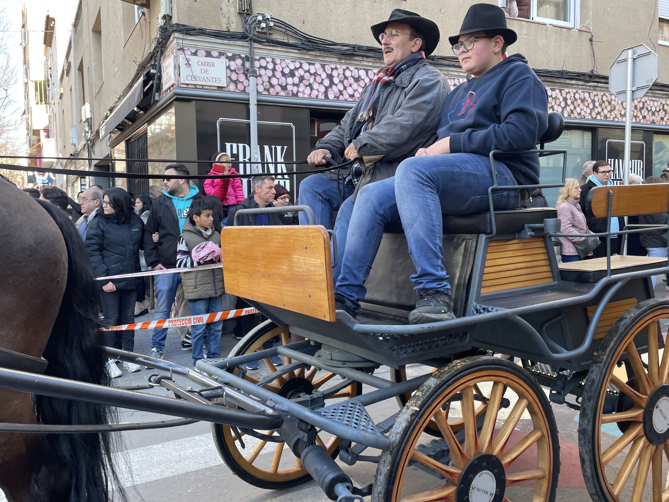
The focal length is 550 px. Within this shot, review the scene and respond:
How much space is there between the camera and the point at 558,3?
11281 millimetres

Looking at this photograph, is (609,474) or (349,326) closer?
(349,326)

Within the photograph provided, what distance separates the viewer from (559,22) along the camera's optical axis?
36.7 feet

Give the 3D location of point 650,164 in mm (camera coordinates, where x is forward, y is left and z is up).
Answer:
(12609, -7228, 1989)

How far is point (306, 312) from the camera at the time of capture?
2.19m

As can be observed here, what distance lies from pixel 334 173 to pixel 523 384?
62.8 inches

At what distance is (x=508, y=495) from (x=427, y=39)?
98.3 inches

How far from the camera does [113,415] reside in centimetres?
240

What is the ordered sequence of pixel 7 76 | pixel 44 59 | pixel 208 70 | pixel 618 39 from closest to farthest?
pixel 208 70 < pixel 618 39 < pixel 7 76 < pixel 44 59

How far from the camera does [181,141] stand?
7879mm

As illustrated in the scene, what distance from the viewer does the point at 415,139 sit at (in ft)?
9.28

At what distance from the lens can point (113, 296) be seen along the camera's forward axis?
5.68 meters

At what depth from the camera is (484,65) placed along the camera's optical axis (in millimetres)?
2822

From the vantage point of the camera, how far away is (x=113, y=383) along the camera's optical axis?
2746 millimetres

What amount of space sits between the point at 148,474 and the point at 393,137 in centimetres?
241

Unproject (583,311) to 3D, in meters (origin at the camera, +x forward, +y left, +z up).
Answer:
(2.67, -1.21, -0.29)

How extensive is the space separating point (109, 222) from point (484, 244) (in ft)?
14.6

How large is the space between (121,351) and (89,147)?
16604 millimetres

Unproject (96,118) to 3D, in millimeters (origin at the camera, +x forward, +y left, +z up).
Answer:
(16781, 7258, 4027)

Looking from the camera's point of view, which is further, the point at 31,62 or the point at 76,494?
the point at 31,62

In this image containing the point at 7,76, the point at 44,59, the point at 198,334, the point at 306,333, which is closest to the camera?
the point at 306,333

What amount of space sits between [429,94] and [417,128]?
0.56 feet
